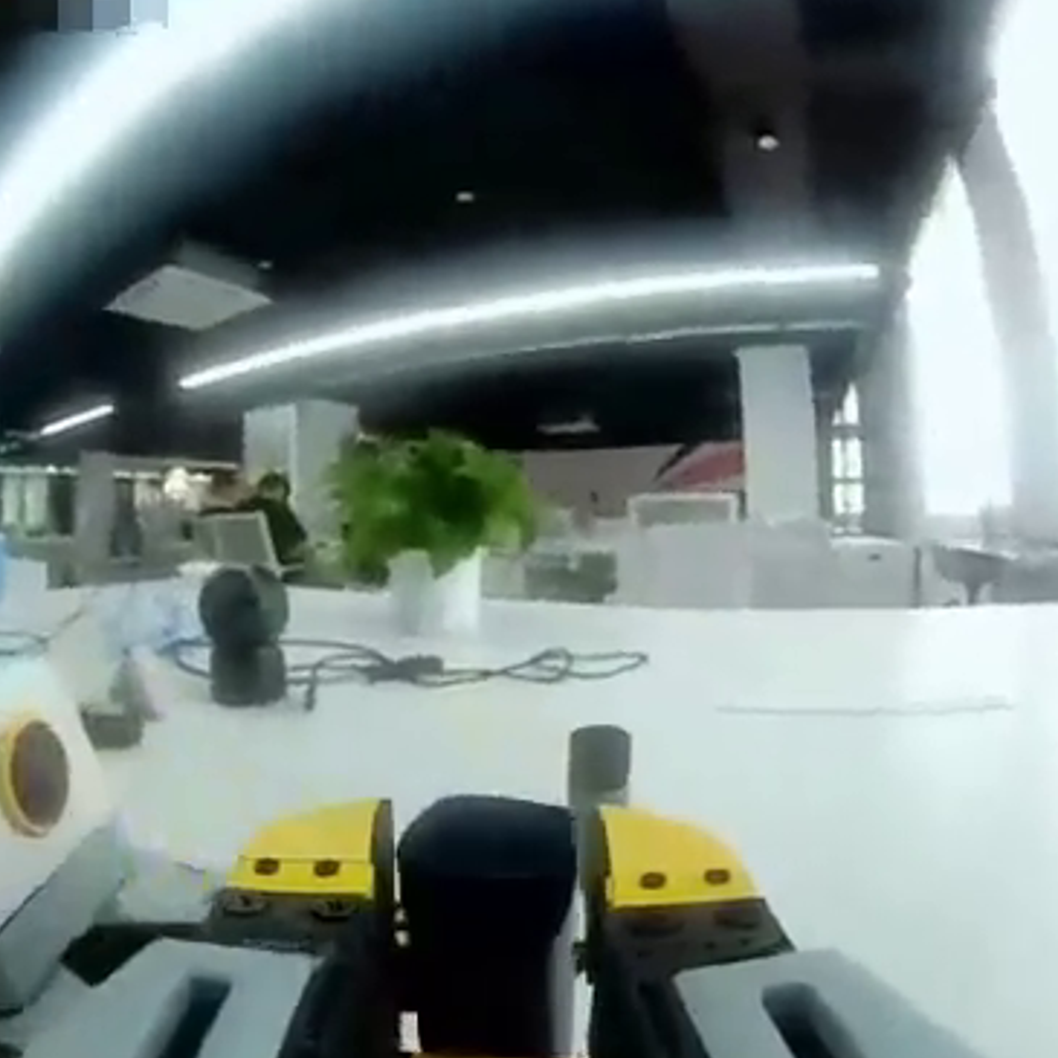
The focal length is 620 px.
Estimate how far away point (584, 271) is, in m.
3.849
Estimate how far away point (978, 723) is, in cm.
39.7
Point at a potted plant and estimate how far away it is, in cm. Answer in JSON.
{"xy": [424, 502], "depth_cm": 89.0}
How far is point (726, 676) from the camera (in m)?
0.647
